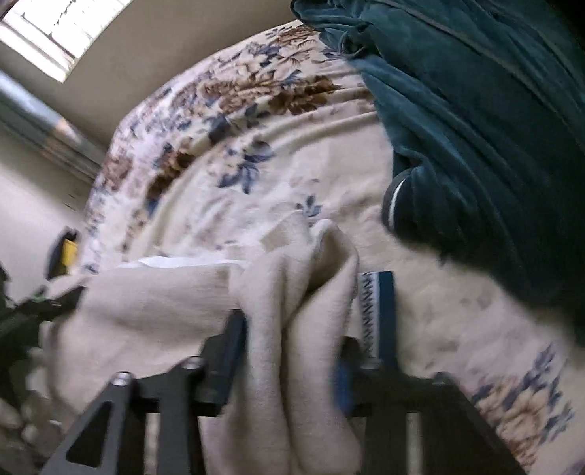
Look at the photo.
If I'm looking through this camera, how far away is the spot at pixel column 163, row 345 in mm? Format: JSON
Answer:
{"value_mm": 122}
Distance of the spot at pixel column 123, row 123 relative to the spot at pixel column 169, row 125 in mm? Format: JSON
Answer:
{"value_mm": 529}
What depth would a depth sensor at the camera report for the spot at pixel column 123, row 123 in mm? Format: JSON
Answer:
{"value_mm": 801}
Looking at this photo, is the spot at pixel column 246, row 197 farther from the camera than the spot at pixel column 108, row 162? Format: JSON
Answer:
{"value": false}
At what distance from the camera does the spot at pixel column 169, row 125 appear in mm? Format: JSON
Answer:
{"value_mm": 544}
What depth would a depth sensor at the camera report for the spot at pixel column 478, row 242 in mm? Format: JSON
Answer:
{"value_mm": 212}
